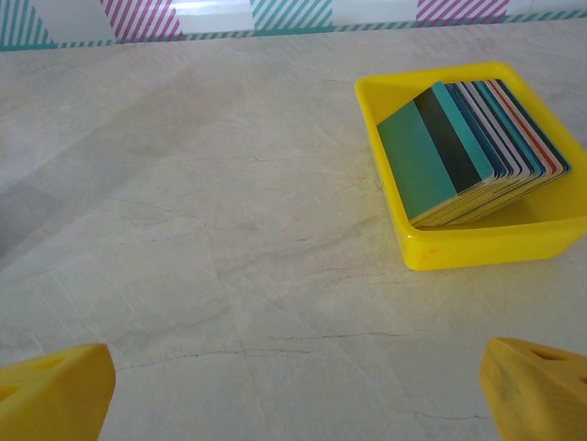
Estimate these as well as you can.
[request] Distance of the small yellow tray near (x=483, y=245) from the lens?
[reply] 17 cm
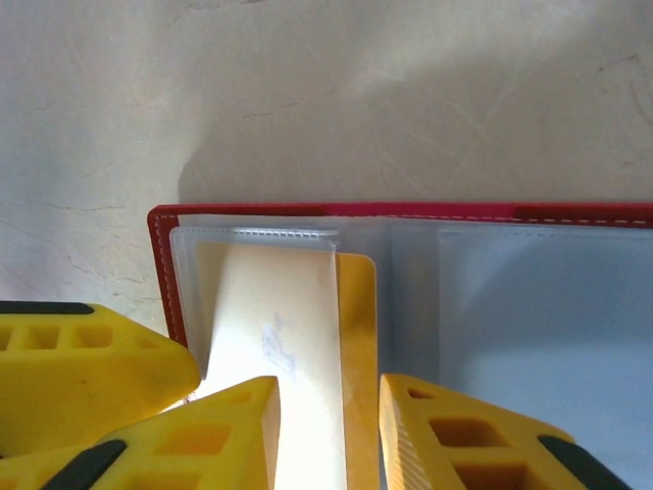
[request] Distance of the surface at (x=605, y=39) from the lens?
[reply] 7 cm
